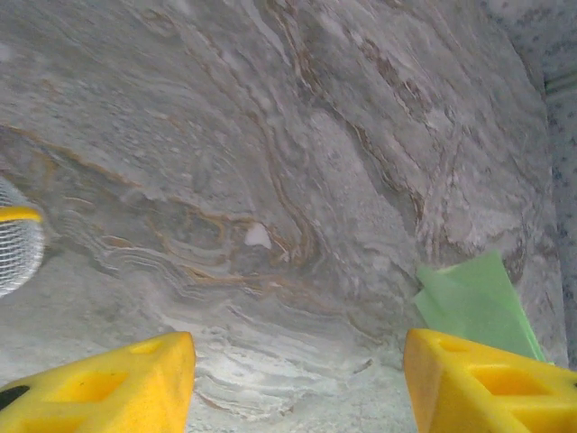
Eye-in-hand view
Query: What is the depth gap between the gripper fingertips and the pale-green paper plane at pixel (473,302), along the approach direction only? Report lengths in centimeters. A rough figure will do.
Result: 20 centimeters forward.
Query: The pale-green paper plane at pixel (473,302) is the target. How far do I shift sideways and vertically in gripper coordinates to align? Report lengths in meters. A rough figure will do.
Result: It's 0.17 meters right and 0.15 meters down in the gripper's frame.
